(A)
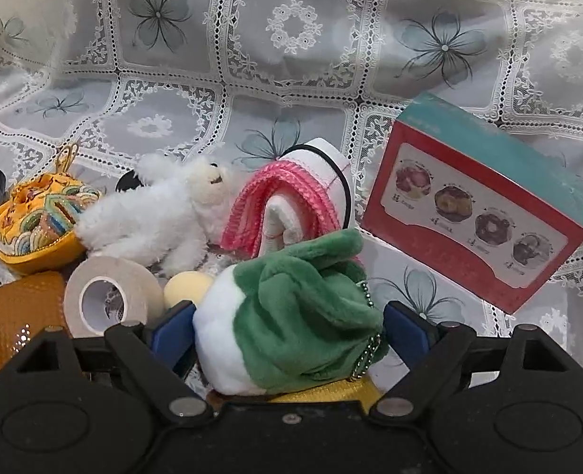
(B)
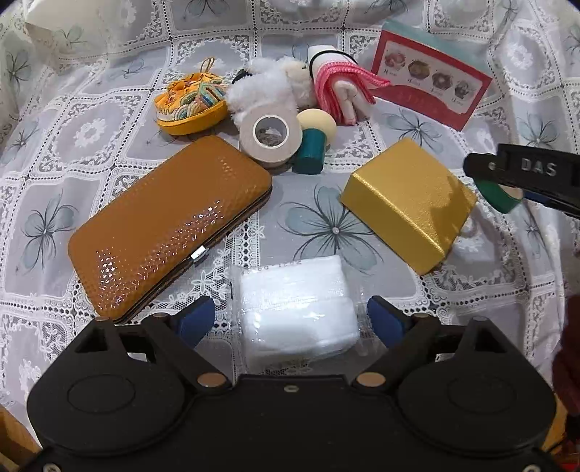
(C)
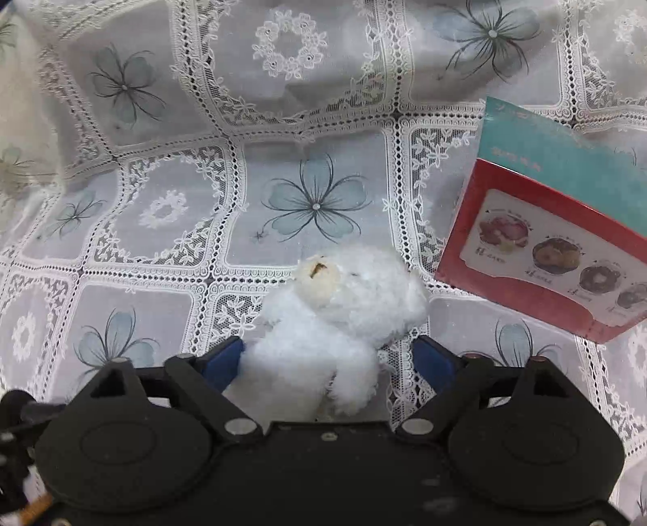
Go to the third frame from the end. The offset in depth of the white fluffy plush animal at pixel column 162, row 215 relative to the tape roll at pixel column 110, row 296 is 3.3 cm.
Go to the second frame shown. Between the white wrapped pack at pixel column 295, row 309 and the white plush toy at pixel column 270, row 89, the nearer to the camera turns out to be the white wrapped pack.
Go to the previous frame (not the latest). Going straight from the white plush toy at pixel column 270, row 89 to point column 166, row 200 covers 13.3 cm.
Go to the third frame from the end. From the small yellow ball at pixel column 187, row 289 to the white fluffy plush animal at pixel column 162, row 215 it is 4.8 cm.
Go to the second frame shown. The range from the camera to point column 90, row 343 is 7.0 cm.
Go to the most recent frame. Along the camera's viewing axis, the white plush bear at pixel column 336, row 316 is 11.0 cm out.
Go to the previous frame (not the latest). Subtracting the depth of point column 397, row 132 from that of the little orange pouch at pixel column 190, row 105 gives -7.1 cm.
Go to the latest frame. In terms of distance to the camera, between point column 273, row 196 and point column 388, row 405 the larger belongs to point column 273, row 196.
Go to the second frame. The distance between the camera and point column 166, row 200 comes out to 16.7 cm.
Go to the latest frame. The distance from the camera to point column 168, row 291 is 15.6 cm.
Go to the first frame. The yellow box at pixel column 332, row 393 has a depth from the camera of 13.9 cm.
